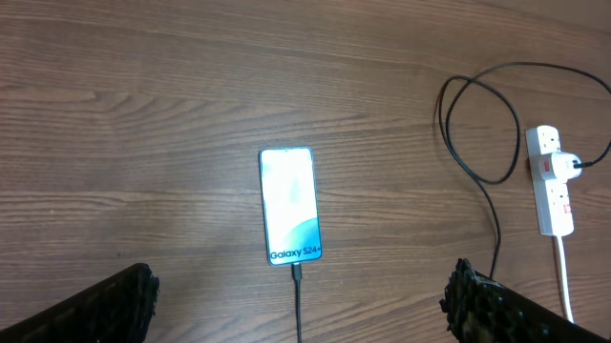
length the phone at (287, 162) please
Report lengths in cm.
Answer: It measures roughly 15.7 centimetres.
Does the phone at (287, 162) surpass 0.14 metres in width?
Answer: no
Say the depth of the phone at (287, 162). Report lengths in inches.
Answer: Its depth is about 17.1 inches.
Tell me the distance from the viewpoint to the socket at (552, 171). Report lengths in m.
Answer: It's roughly 0.541 metres from the lens.
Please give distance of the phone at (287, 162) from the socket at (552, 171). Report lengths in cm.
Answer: Straight line: 47.1 centimetres.
